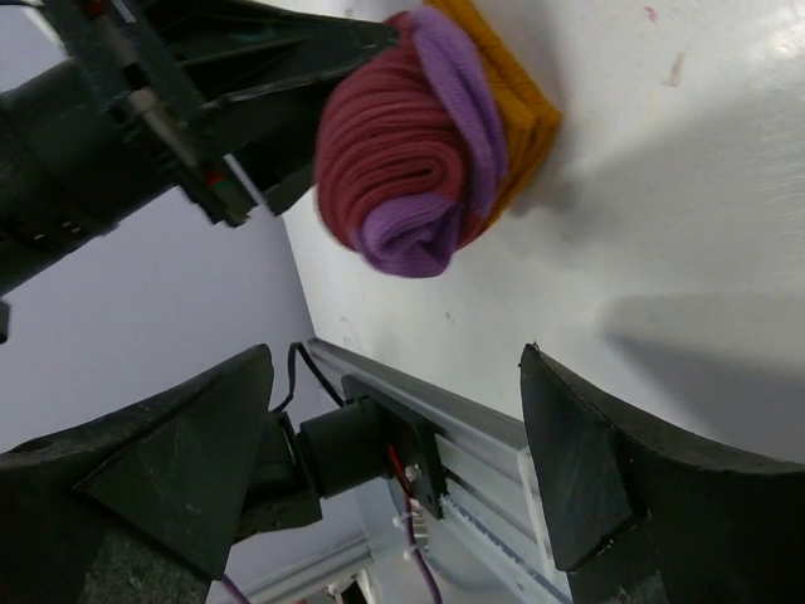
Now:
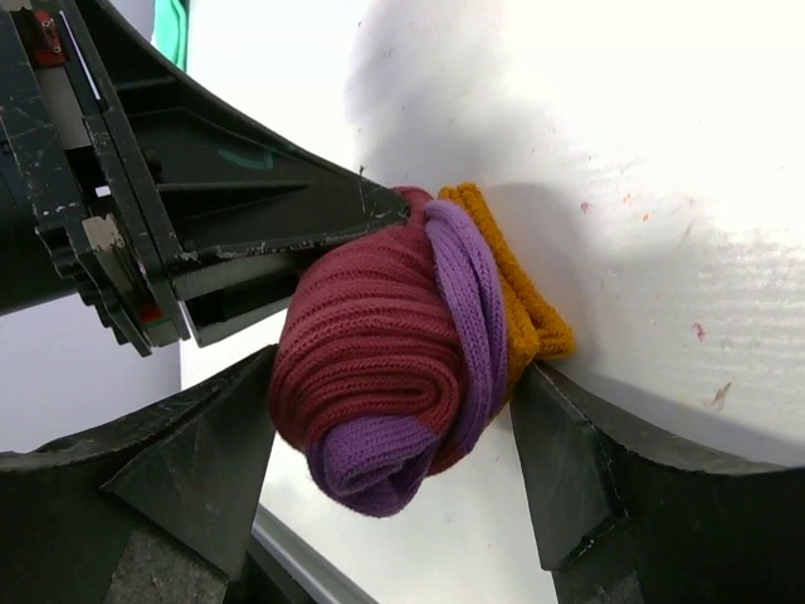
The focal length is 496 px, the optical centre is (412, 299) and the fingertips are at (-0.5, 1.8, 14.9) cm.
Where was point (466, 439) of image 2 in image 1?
[481, 203]
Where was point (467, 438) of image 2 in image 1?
[482, 202]
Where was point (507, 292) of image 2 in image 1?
[490, 72]
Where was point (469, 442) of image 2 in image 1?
[486, 206]
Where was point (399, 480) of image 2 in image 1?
[433, 248]
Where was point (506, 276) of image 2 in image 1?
[488, 57]
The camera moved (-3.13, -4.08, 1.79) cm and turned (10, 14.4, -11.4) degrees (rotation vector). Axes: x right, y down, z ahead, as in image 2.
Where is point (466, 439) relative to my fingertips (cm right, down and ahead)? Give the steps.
In image 1: (481, 203)
Lens distortion: small
Corrected for the turn = (481, 203) rotated by (-10, -14.4, 11.4) degrees = (365, 294)
Parallax in y = 294 - 439 = -145 px
Pixels from centre = 294 - 299 = -5 px
Depth = (focal length * move down - pixels from centre * move ahead) / parallax = (496 * (-4.08) - (-5) * 1.79) / (-145) = (-2023.68 - (-8.95)) / (-145) = -2014.73 / (-145) = 13.9 cm
Right of the camera = (x - centre x) * depth / focal length = (466 - 412) * 13.9 / 496 = 1.5 cm
Down from the camera = (y - centre y) * depth / focal length = (439 - 299) * 13.9 / 496 = 3.9 cm
From the fingertips = (right, down, depth) - fingertips = (1.5, 3.9, 13.9) - (-0.5, 1.8, 14.9) = (2.0, 2.1, -1.0) cm
Is that point where the fingertips would close? maybe
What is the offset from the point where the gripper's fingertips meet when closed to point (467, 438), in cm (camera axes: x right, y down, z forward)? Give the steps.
In image 1: (482, 202)
Lens distortion: small
Corrected for the turn = (482, 202) rotated by (-10, -14.4, 11.4) degrees = (366, 293)
Parallax in y = 293 - 438 = -145 px
Pixels from centre = 293 - 299 = -6 px
Depth = (focal length * move down - pixels from centre * move ahead) / parallax = (496 * (-4.08) - (-6) * 1.79) / (-145) = (-2023.68 - (-10.74)) / (-145) = -2012.94 / (-145) = 13.9 cm
Right of the camera = (x - centre x) * depth / focal length = (467 - 412) * 13.9 / 496 = 1.5 cm
Down from the camera = (y - centre y) * depth / focal length = (438 - 299) * 13.9 / 496 = 3.9 cm
From the fingertips = (right, down, depth) - fingertips = (1.5, 3.9, 13.9) - (-0.5, 1.8, 14.9) = (2.0, 2.1, -1.0) cm
Is that point where the fingertips would close? maybe
